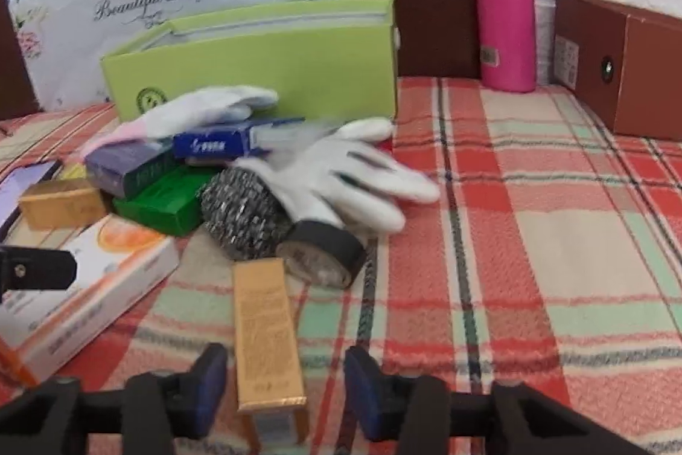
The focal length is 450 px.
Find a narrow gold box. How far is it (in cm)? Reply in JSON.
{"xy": [49, 203], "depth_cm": 30.5}
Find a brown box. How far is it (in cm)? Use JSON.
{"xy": [274, 413], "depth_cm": 14.7}
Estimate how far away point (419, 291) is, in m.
0.223
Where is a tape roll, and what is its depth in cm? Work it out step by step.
Location: (317, 252)
Edges: (284, 239), (361, 268)
Size in pixels = sqrt((361 - 284)^2 + (268 - 239)^2) = 82 px
Physical size: about 4.2 cm
Depth = focal length * physical size / size in pixels = 450 * 4.2 / 82 = 23.0 cm
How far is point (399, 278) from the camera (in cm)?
23.2
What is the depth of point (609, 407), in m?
0.145
